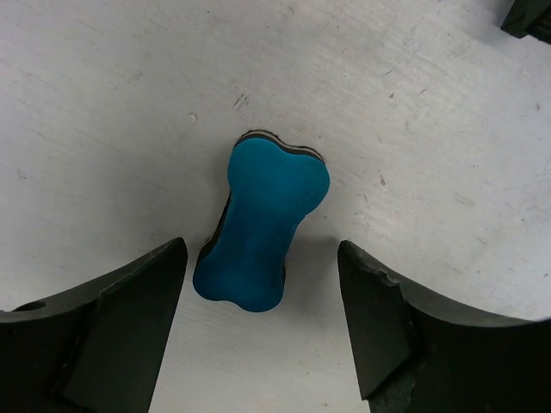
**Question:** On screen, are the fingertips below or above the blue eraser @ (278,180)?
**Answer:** below

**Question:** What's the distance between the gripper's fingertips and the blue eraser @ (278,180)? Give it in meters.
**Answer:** 0.042 m

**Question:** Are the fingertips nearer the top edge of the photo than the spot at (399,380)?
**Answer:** yes

